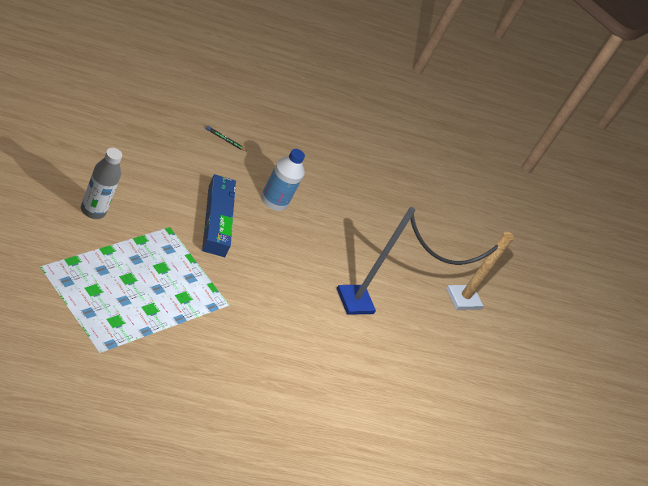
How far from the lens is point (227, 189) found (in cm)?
256.8

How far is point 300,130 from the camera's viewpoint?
9.337ft

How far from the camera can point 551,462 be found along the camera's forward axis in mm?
2454

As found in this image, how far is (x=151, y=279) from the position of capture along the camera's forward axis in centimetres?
237.6

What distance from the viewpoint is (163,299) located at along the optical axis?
2355 mm

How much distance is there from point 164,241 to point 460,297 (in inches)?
25.22

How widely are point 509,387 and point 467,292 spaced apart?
0.732 ft

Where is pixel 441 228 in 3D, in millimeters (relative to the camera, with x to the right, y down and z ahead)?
(262, -33, 2806)

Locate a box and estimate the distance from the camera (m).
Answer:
[219,215], 2.509 m

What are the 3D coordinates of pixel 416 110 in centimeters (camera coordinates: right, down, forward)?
(22.6, -32.2, 306.9)

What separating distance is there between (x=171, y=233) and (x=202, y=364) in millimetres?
314

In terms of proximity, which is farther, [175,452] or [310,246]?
[310,246]

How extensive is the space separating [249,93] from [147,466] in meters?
1.053

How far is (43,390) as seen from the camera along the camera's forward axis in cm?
212.0

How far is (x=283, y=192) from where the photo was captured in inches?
102.37

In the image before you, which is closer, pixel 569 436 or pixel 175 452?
pixel 175 452

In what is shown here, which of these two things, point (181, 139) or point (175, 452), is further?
point (181, 139)

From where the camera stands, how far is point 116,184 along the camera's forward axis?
2.376 m

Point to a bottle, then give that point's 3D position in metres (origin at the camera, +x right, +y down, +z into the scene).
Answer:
(283, 181), at (-0.082, -0.127, 2.580)
